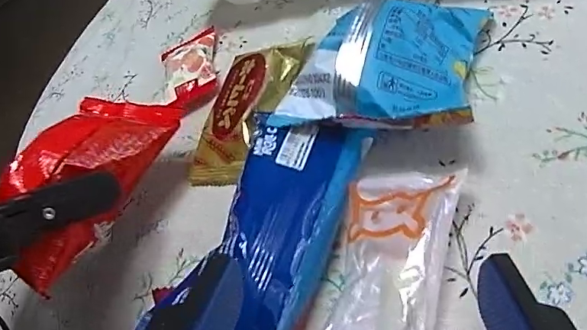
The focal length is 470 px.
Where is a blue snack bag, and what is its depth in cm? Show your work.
Pixel: (288, 203)
Opposite edges: (222, 243), (322, 275)
Apparent size = √((322 - 222)² + (275 - 243)²) = 105 px
Actual size ≈ 3.8 cm
Distance = focal length × actual size / apparent size = 470 × 3.8 / 105 = 17.0 cm
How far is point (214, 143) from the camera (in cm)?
22.9
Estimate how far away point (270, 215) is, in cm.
16.6
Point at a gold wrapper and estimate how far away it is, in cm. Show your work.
Pixel: (259, 79)
Opposite edges: (199, 185), (279, 45)
Apparent size = √((279 - 199)² + (185 - 45)²) = 161 px
Actual size ≈ 8.4 cm
Distance = focal length × actual size / apparent size = 470 × 8.4 / 161 = 24.5 cm
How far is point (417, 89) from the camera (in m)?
0.181
